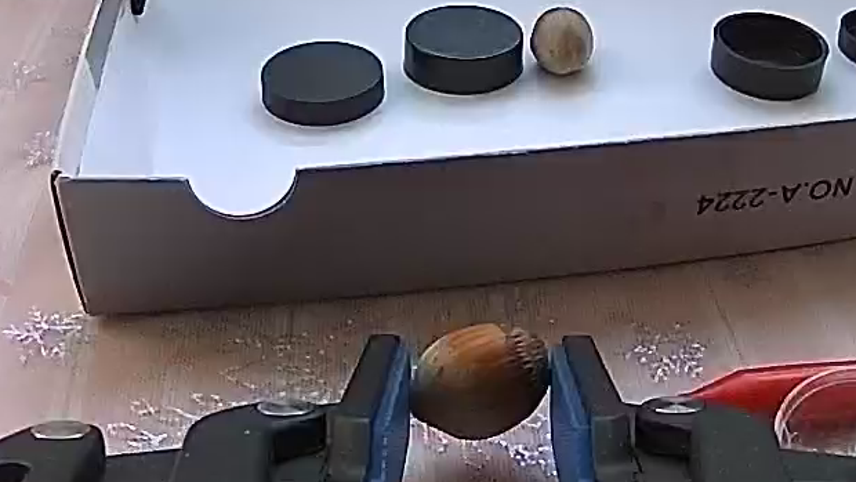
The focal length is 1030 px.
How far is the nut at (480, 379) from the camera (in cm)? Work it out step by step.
Real size ≈ 1.9 cm
Edges: (473, 441), (487, 323)
Size in pixels = √((487 − 473)² + (441 − 323)²) = 119 px
Distance = focal length × real size / size in pixels = 1030 × 1.9 / 119 = 16.4 cm
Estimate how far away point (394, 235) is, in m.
0.200
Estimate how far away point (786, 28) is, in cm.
29.6
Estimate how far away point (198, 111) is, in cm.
26.6
